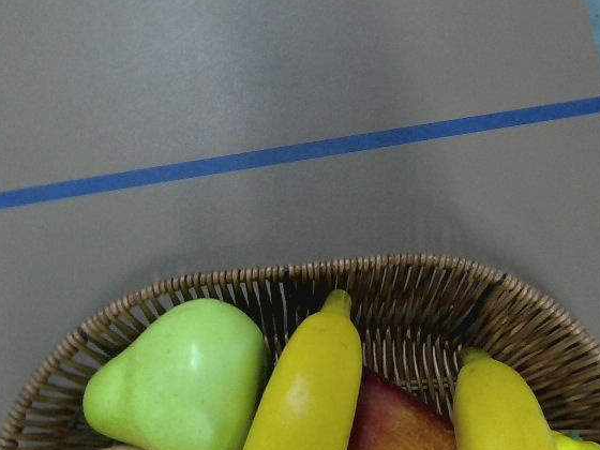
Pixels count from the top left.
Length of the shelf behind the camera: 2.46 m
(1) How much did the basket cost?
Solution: The photo can't show what the basket cost, so I can't tell.
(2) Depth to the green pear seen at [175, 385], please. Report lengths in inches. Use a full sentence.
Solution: Measured from the camera, the green pear seen at [175, 385] is 7.9 inches away.
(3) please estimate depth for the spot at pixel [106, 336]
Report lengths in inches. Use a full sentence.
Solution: The estimated depth of the spot at pixel [106, 336] from the camera is 9.5 inches.
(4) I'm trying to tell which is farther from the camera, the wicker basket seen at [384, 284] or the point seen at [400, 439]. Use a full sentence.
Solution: Comparing how far the wicker basket seen at [384, 284] and the point seen at [400, 439] are from the camera, the farther is the wicker basket.
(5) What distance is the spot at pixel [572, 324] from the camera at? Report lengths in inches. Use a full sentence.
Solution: The spot at pixel [572, 324] is at a depth of 9.2 inches.
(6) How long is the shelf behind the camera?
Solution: The shelf behind the camera is 2.46 m long.
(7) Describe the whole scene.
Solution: A woven brown basket holding fruit sits at the bottom of the view, with a green pear, yellow bananas and a dark red item inside. Behind it is a plain grey surface crossed by a slanted strip of blue tape.
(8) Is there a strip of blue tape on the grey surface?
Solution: Yes, there is.
